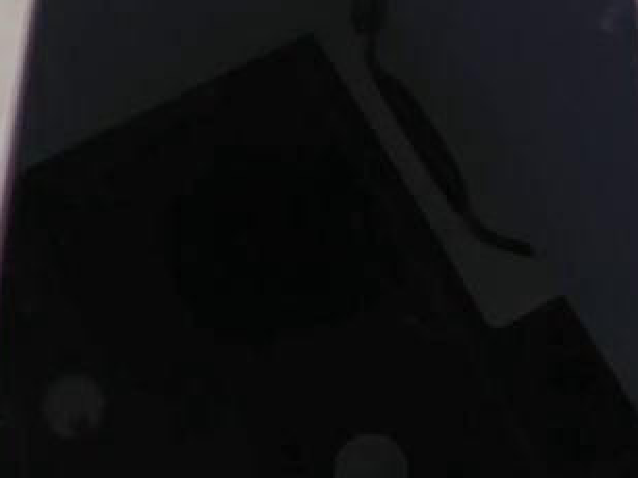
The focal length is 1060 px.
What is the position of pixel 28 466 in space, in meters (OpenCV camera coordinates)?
(-0.028, 0.022, 0.099)

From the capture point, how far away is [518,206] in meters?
0.108

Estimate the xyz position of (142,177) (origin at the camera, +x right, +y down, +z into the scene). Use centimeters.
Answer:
(-1.8, -0.6, 10.9)

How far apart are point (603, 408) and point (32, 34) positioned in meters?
0.073

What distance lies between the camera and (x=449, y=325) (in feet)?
0.340

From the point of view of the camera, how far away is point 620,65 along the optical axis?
0.373 ft

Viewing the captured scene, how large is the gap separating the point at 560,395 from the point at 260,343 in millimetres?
30

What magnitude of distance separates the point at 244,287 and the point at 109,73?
0.095 ft

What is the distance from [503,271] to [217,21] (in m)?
0.042

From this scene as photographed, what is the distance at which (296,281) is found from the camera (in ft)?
0.345

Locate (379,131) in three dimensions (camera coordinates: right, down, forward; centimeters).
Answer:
(0.6, -1.1, 11.1)

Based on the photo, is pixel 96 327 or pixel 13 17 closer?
pixel 96 327

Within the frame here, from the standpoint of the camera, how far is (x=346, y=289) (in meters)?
0.105

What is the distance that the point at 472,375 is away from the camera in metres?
0.102

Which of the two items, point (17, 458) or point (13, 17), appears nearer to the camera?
point (17, 458)

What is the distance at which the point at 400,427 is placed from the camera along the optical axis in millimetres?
100

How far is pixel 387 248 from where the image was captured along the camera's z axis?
0.106 m

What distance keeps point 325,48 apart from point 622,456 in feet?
0.173

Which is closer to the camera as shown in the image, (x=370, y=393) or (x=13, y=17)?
(x=370, y=393)

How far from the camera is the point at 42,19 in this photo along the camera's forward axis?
4.57 inches
